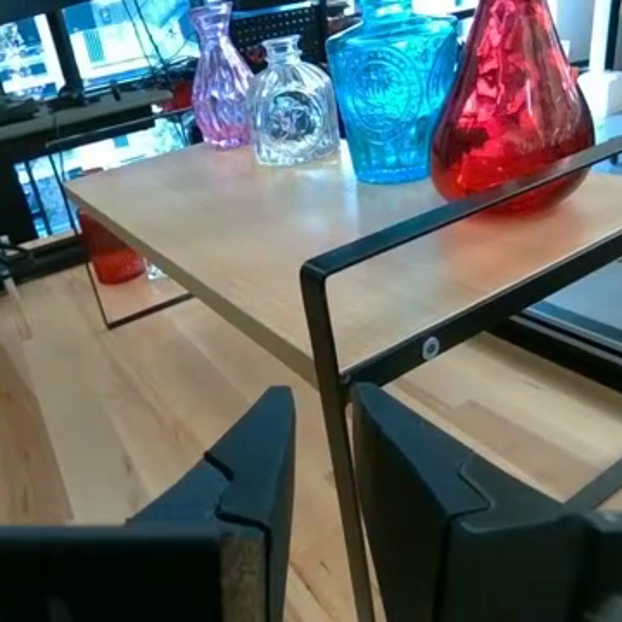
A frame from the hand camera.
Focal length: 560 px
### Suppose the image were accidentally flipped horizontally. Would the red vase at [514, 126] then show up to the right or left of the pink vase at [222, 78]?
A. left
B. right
A

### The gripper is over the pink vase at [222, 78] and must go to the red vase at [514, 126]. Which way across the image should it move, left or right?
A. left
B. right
B

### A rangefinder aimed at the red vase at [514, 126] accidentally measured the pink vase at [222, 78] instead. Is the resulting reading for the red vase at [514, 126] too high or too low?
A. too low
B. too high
B

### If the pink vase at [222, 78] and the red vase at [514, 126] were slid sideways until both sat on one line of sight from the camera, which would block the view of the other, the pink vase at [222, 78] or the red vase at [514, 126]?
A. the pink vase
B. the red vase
B

